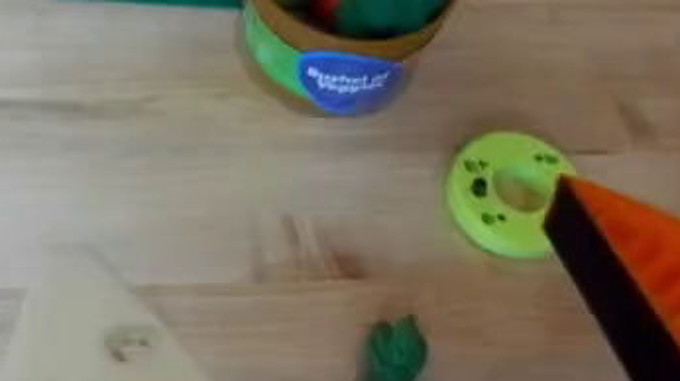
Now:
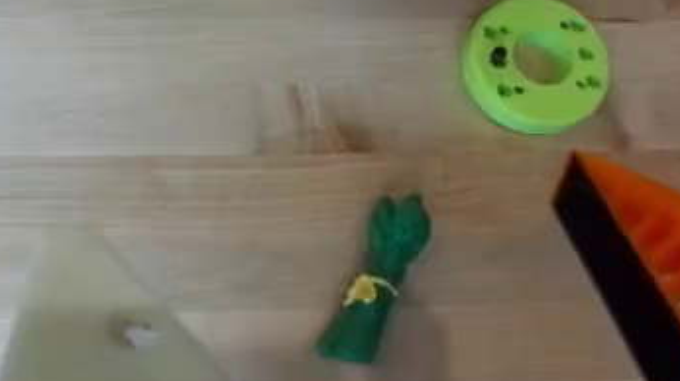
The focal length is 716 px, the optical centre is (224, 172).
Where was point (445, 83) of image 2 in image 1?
[430, 212]
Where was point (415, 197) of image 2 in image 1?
[410, 320]
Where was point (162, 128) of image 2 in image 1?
[164, 259]
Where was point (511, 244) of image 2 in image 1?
[506, 367]
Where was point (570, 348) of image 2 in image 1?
out of view
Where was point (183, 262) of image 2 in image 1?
out of view
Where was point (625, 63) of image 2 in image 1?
hidden
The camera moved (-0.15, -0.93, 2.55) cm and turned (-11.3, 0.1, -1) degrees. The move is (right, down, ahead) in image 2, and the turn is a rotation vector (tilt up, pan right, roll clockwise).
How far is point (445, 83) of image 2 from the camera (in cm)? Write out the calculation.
In image 1: (430, 212)
Lens distortion: small
With the camera's turn undone = (430, 212) rotated by (11.3, -0.1, 1) degrees = (431, 74)
Shift in x = 431 − 445 = -14 px
Pixels from centre = 431 − 224 = 207 px
Depth = (focal length × move right − pixels from centre × move ahead) ÷ shift = (716 × (-0.15) − 207 × 2.55) ÷ (-14) = (-107.4 − 527.85) ÷ (-14) = -635.25 ÷ (-14) = 45.4 cm
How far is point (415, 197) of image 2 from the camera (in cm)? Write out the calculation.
In image 1: (410, 320)
Lens distortion: small
With the camera's turn undone = (410, 320) rotated by (11.3, -0.1, 1) degrees = (403, 180)
Shift in y = 180 − 197 = -17 px
Pixels from centre = 180 − 172 = 8 px
Depth = (focal length × move down − pixels from centre × move ahead) ÷ shift = (716 × (-0.93) − 8 × 2.55) ÷ (-17) = (-665.88 − 20.4) ÷ (-17) = -686.28 ÷ (-17) = 40.4 cm
